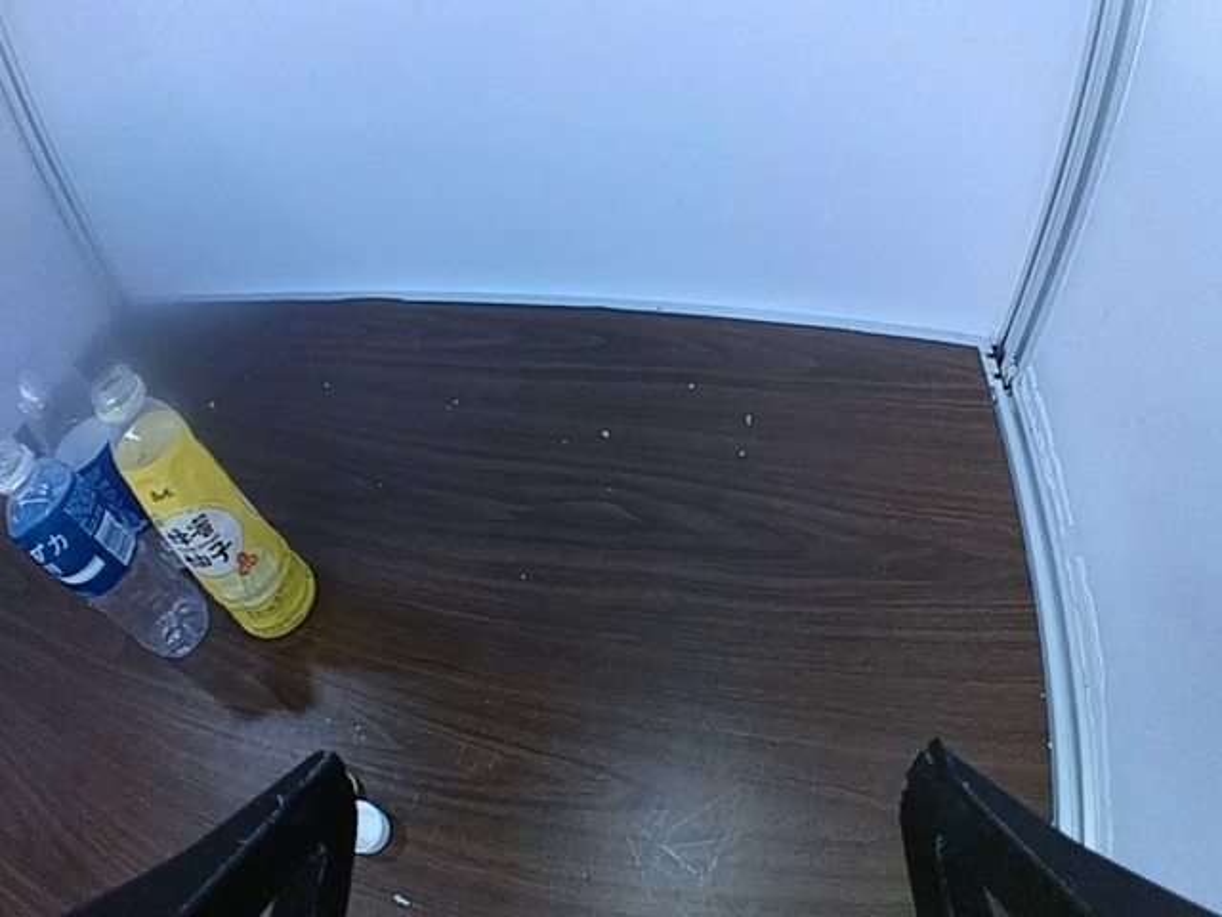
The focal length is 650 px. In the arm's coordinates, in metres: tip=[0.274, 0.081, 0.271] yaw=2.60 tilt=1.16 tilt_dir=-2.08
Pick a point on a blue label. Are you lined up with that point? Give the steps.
Blue label: pixel (100, 472)
Going straight down, the gripper lands at: (667, 899)
Gap right in the image ≈ -0.362 m
Gap up in the image ≈ 0.199 m
Image right, in the arm's axes = (cos(yaw), sin(yaw)) = (cos(2.60), sin(2.60)) = (-0.857, 0.516)
Image up, in the arm's axes = (-sin(yaw), cos(yaw)) = (-0.516, -0.857)
Move = gap right × image right + gap up × image up = -0.362 × (-0.857, 0.516) + 0.199 × (-0.516, -0.857) = (0.208, -0.357) m
New position = tip + move = (0.274, 0.081) + (0.208, -0.357) = (0.482, -0.276) m
Length of the move = √(0.208² + (-0.357)²) = 0.413 m
Lined up (within 0.02 m)? 0.413 ≥ 0.02, so no
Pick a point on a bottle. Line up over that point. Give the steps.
Bottle: pixel (239, 558)
Going straight down, the gripper lands at: (667, 899)
Gap right in the image ≈ -0.246 m
Gap up in the image ≈ 0.163 m
Image right, in the arm's axes = (cos(yaw), sin(yaw)) = (cos(2.60), sin(2.60)) = (-0.857, 0.516)
Image up, in the arm's axes = (-sin(yaw), cos(yaw)) = (-0.516, -0.857)
Move = gap right × image right + gap up × image up = -0.246 × (-0.857, 0.516) + 0.163 × (-0.516, -0.857) = (0.127, -0.267) m
New position = tip + move = (0.274, 0.081) + (0.127, -0.267) = (0.401, -0.186) m
Length of the move = √(0.127² + (-0.267)²) = 0.296 m
Lined up before the move (within 0.02 m)? 0.296 ≥ 0.02, so no
